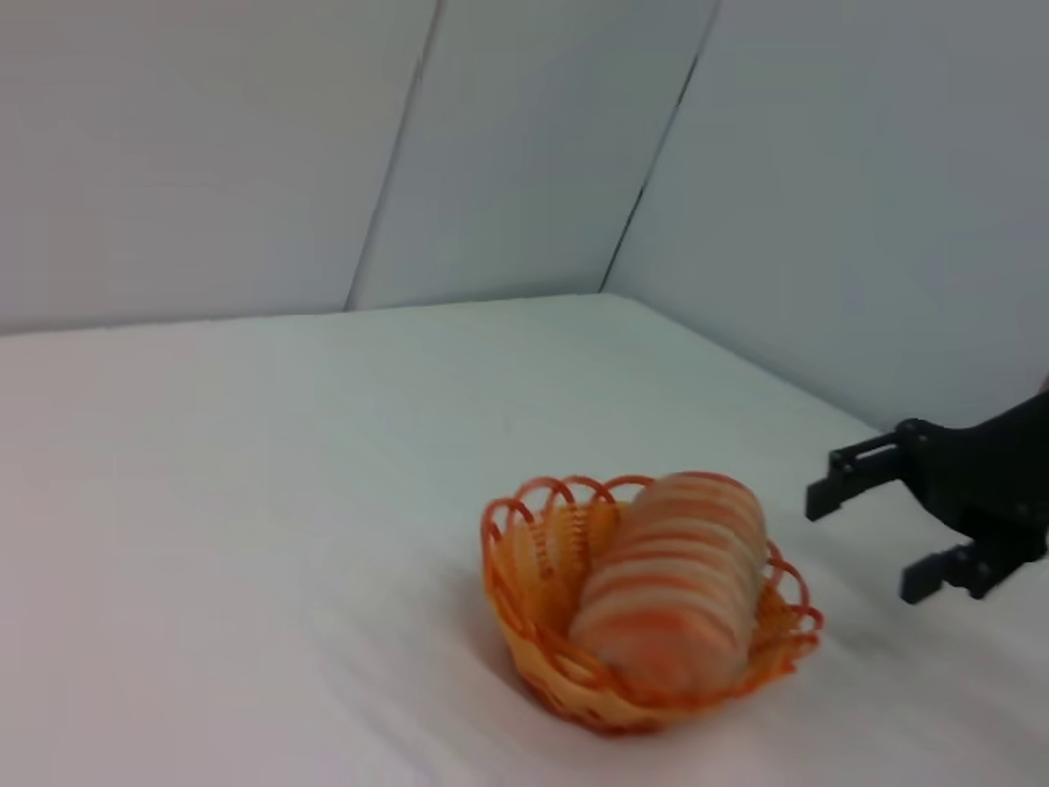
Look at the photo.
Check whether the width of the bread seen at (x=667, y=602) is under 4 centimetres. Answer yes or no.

no

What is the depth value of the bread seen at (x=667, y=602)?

around 35.7 centimetres

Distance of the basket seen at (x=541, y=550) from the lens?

around 41.0 centimetres

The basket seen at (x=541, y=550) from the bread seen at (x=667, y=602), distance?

around 6.9 centimetres

